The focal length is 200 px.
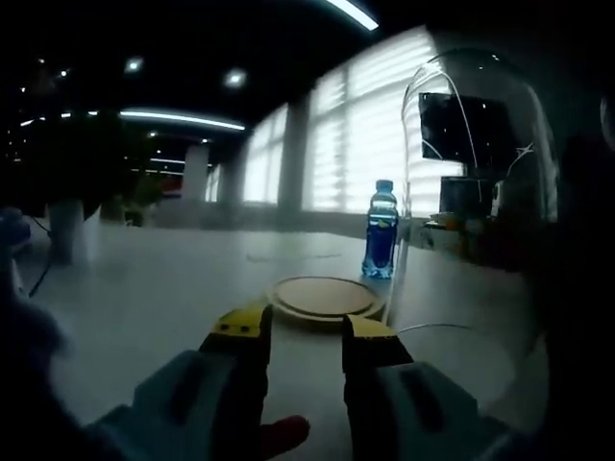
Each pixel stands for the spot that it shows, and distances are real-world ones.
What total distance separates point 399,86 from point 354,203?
3.885 ft

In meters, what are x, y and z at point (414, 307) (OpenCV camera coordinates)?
(0.156, 0.131, 0.264)

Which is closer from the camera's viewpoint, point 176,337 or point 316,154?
point 176,337

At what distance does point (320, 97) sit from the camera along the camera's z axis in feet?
7.666

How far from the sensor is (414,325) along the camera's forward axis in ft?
0.691

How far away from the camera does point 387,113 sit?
152.6cm

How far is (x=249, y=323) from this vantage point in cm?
9.1

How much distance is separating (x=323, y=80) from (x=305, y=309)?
2935 millimetres

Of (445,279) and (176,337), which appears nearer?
(176,337)

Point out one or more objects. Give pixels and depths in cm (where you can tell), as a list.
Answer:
- white table [144, 288]: 22.3 cm
- bottle [381, 230]: 41.4 cm
- clear glass dome cover [480, 182]

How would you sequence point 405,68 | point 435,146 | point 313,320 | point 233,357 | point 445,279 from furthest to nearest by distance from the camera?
point 405,68 > point 435,146 > point 445,279 > point 313,320 > point 233,357

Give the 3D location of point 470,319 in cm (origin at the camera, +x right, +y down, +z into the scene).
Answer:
(22.3, 13.7, 19.8)

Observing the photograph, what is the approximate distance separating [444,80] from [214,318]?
1850mm

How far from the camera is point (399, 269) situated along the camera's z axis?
50.5 cm

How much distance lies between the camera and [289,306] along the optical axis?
0.234 metres

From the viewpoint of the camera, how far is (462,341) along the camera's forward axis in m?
0.153

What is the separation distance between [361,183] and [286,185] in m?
1.312

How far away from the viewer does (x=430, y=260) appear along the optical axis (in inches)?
24.86
